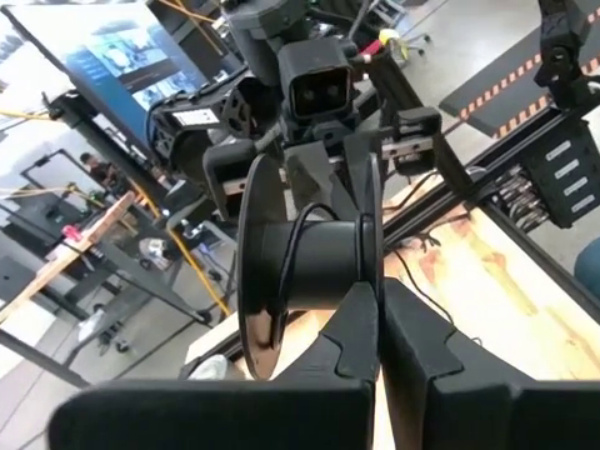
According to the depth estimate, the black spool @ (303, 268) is 13.2 centimetres from the camera.
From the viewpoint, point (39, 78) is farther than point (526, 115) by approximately 207.8 centimetres.
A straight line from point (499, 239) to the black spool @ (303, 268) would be 55.5 centimetres long.
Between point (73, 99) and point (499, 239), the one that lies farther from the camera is point (73, 99).
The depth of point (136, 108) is 104.9 centimetres.
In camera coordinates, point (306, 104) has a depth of 30.3 centimetres.
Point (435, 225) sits 72.3 centimetres from the camera.
